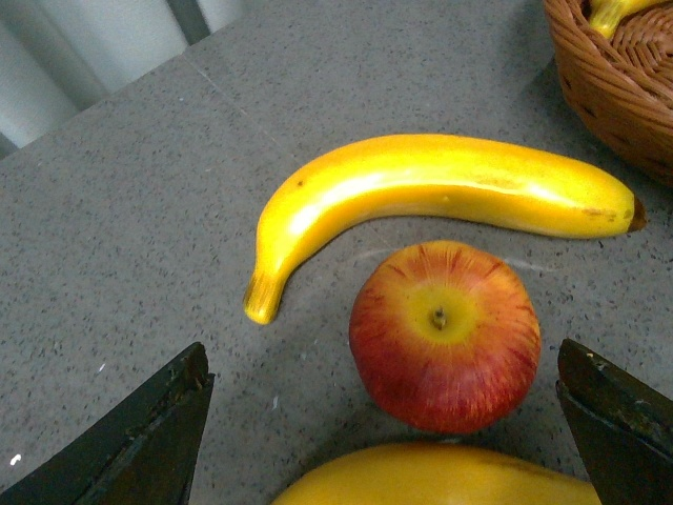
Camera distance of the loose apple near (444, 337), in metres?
Approximately 0.138 metres.

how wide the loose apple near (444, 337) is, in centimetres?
Roughly 6.1 centimetres.

